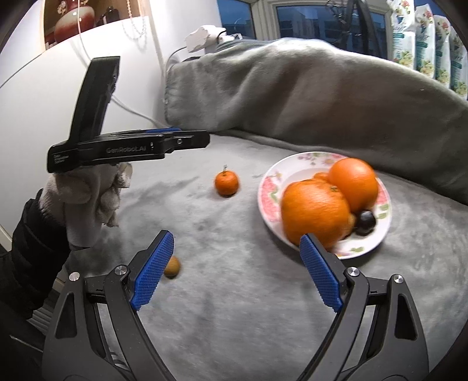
If the rule is 'grab the tiny orange fruit at column 226, row 180 unless it is closer to the camera than the small round tan fruit at column 173, row 268', should the tiny orange fruit at column 226, row 180 be grabbed?
Answer: yes
A list sorted from nearest to farthest from the camera puts the small round tan fruit at column 173, row 268 before the tiny orange fruit at column 226, row 180. Is that order correct or wrong?
Answer: correct
